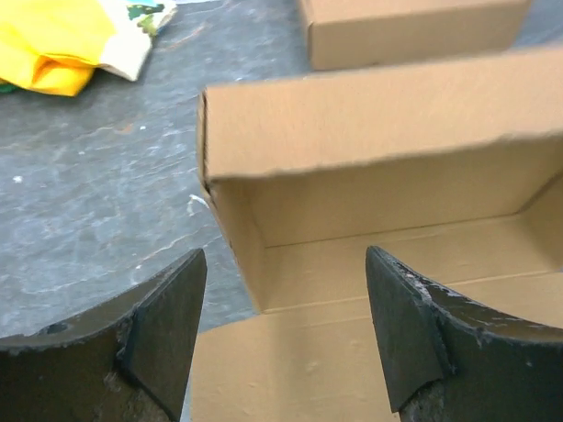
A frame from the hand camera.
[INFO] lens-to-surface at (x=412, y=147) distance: 5.9 inches
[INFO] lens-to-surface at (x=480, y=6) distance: 15.8 inches
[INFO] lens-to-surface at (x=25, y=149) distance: 16.4 inches
